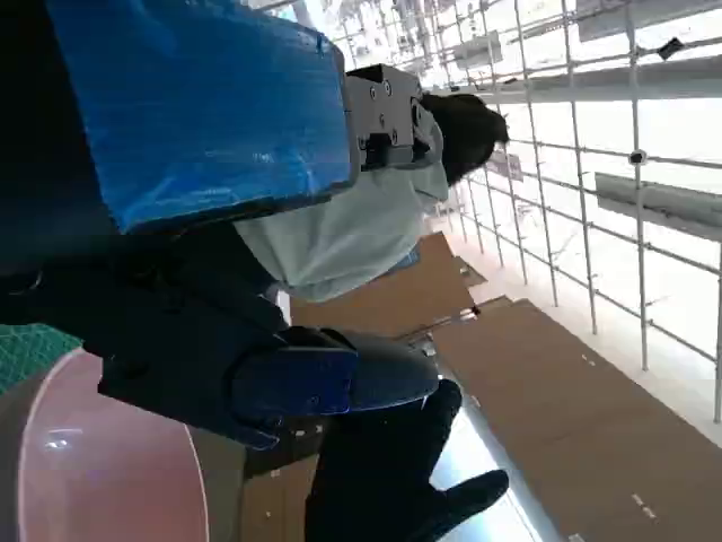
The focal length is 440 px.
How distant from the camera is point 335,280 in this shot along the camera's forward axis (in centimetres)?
86.5

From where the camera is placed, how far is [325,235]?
0.787 meters

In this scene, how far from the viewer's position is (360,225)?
783mm

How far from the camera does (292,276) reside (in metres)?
0.829

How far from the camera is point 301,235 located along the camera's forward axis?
79.3 centimetres

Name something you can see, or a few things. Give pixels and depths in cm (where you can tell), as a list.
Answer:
- pale shirt (340, 237): 78.9 cm
- bowl (91, 475)
